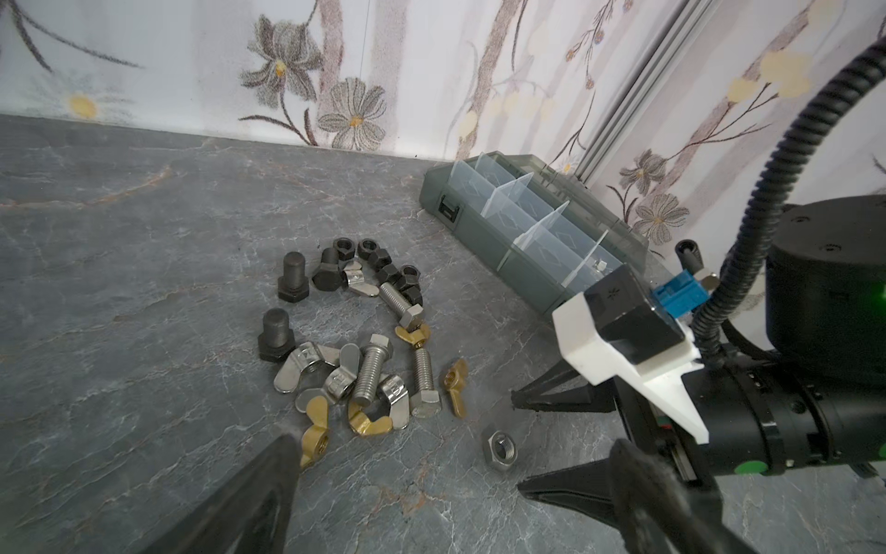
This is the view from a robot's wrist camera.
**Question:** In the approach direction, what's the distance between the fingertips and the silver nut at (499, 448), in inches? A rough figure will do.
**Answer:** 4 in.

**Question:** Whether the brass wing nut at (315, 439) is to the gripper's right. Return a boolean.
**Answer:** False

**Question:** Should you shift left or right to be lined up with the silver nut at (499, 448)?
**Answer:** Right.

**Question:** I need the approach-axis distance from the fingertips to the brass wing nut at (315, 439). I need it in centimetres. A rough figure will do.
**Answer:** 7 cm.

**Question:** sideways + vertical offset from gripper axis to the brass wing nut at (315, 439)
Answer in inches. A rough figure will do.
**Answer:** 3 in to the left / 3 in down.

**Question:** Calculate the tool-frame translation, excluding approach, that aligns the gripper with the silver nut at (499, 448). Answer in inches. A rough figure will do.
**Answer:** 2 in to the right / 6 in down.

